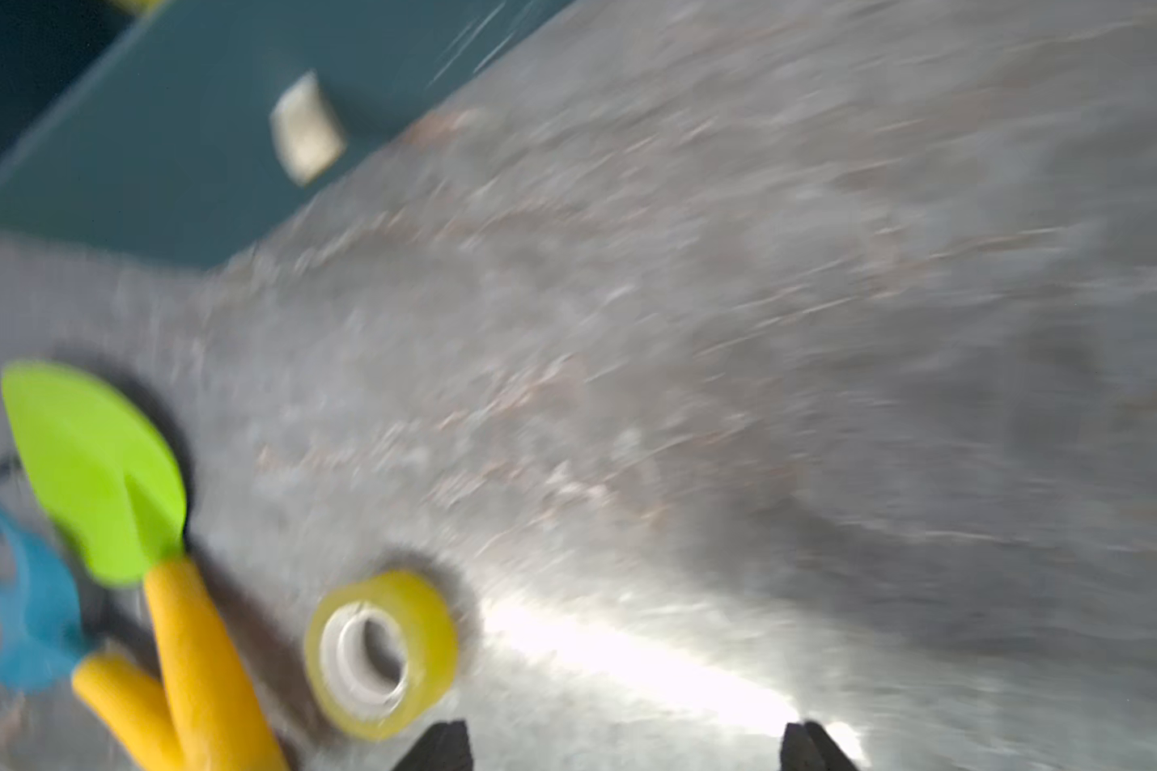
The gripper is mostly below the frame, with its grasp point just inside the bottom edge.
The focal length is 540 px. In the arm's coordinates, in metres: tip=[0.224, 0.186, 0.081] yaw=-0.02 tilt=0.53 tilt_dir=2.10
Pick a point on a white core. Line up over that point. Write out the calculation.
White core: pixel (380, 654)
Spot straight below the gripper: (691, 626)
Error right in the picture ≈ -0.114 m
Error up in the picture ≈ -0.020 m
Picture right, in the arm's axes = (cos(yaw), sin(yaw)) = (cos(-0.02), sin(-0.02)) = (1.000, -0.020)
Picture up, in the arm's axes = (-sin(yaw), cos(yaw)) = (0.020, 1.000)
Move = error right · picture right + error up · picture up = -0.114 · (1.000, -0.020) + (-0.020) · (0.020, 1.000) = (-0.114, -0.018) m
New position = tip + move = (0.224, 0.186) + (-0.114, -0.018) = (0.110, 0.168) m
Length of the move = √((-0.114)² + (-0.018)²) = 0.115 m
Lined up already (within 0.02 m)? 0.115 ≥ 0.02, so no
